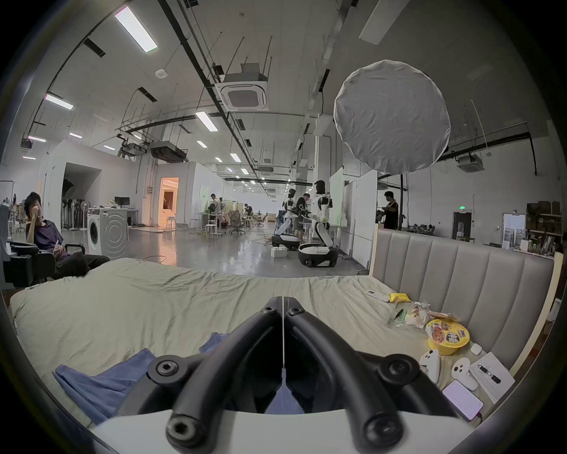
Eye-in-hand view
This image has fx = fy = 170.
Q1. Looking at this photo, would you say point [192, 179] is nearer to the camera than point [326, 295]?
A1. No

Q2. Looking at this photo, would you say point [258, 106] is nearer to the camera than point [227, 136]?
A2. Yes

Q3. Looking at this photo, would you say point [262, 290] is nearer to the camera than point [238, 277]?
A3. Yes

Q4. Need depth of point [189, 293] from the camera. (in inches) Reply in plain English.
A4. Around 26.8 in.

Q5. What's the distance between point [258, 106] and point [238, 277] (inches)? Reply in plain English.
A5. About 143.5 in, straight-line.

